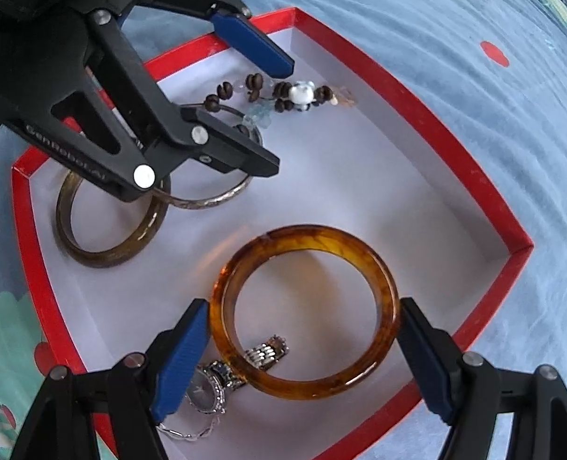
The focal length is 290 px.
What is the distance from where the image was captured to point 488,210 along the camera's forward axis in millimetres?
118

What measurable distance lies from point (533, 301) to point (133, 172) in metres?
0.229

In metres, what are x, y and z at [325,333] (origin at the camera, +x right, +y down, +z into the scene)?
(0.019, 0.048, 0.127)

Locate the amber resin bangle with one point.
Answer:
(307, 312)

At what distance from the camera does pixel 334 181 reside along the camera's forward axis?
14.9 cm

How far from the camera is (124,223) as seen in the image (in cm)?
13.7

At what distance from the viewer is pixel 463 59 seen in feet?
0.652

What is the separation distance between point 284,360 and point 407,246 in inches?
3.31

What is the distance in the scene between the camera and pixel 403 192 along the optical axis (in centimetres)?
14.8

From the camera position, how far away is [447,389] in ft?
0.199

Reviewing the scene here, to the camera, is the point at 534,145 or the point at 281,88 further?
the point at 534,145

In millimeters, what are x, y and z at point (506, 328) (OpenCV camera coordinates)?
(132, 60, 127)

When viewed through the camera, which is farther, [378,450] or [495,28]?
[495,28]

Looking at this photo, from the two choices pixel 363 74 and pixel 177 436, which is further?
pixel 363 74

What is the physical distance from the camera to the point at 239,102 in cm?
15.8

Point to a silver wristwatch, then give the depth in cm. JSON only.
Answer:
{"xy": [213, 382], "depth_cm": 11.0}

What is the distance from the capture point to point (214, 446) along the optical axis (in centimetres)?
10.7

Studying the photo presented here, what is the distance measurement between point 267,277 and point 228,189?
0.049 meters

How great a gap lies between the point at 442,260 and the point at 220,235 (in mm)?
116
